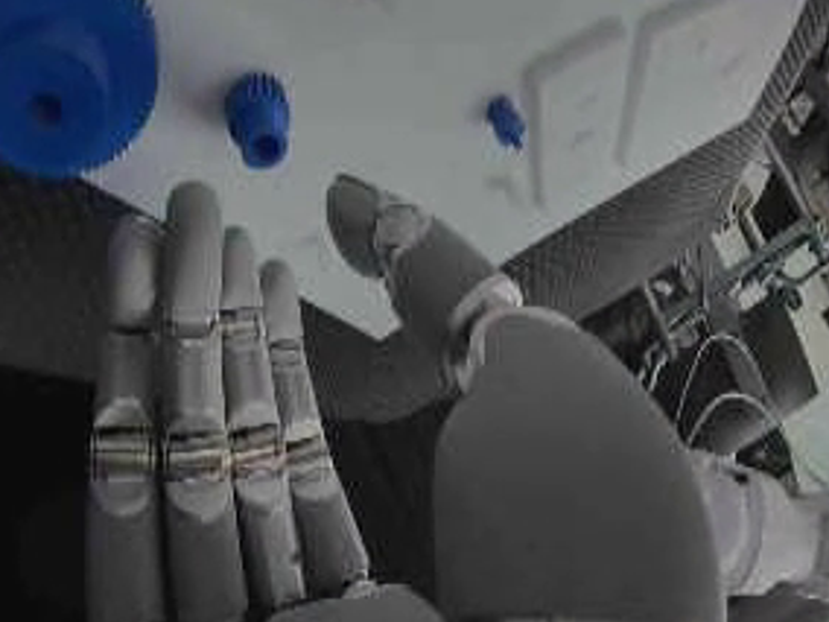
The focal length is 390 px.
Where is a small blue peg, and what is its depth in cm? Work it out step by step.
Position in the image: (258, 115)
Endpoints: (256, 74), (256, 167)
Size in the image = 167 - 74 = 93 px
Actual size ≈ 2.5 cm
Depth = focal length * actual size / size in the image = 390 * 2.5 / 93 = 10.5 cm
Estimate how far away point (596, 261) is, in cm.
40.4
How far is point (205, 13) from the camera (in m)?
0.090
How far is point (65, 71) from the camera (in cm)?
6.4
